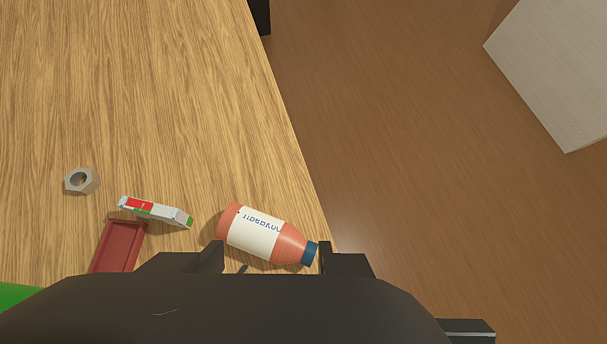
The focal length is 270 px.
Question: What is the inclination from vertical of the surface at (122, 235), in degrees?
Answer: 90

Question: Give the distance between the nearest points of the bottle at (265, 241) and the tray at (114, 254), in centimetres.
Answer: 10

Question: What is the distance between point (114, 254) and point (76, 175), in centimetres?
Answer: 12

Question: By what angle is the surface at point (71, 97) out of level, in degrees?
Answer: 0

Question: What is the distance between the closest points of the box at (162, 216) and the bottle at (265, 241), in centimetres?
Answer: 4

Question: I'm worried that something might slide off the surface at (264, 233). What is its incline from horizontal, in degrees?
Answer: 1

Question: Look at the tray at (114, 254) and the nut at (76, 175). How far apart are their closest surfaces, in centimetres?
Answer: 5

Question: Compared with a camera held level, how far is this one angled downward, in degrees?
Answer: 67

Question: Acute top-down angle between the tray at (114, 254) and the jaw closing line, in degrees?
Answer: 85

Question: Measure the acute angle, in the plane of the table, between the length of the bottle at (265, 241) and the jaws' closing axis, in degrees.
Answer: 20

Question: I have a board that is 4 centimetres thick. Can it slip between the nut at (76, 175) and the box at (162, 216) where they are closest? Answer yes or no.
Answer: yes

